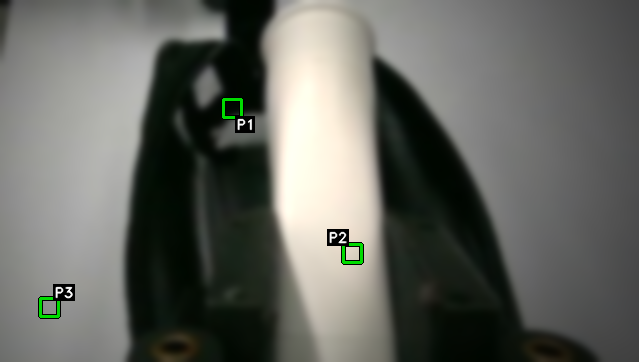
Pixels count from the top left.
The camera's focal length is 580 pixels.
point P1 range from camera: 22.4 cm
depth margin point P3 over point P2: 9.8 cm
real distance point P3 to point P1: 10.1 cm
